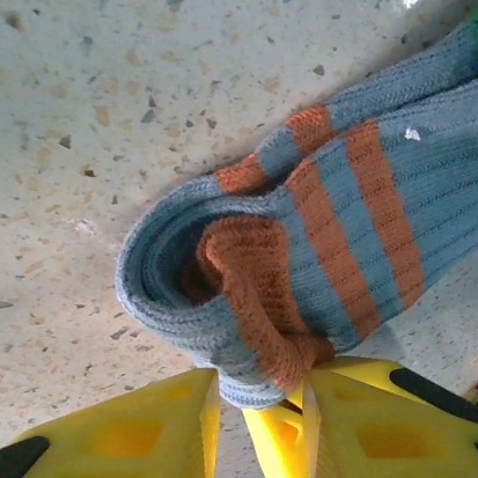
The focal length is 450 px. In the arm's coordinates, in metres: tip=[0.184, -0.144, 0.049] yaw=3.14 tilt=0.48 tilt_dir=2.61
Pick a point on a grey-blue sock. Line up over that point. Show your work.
Grey-blue sock: pixel (405, 193)
Where the gripper would land: (239, 348)
Gap right in the image ≈ 0.057 m
Gap up in the image ≈ 0.013 m
Image right, in the arm's axes = (cos(yaw), sin(yaw)) = (cos(3.14), sin(3.14)) = (-1.000, 0.002)
Image up, in the arm's axes = (-sin(yaw), cos(yaw)) = (-0.002, -1.000)
Move = gap right × image right + gap up × image up = 0.057 × (-1.000, 0.002) + 0.013 × (-0.002, -1.000) = (-0.057, -0.013) m
Goal = tip + move = (0.184, -0.144) + (-0.057, -0.013) = (0.127, -0.157) m
Length of the move = √((-0.057)² + (-0.013)²) = 0.058 m
Lined up already (within 0.02 m)? 0.058 ≥ 0.02, so no
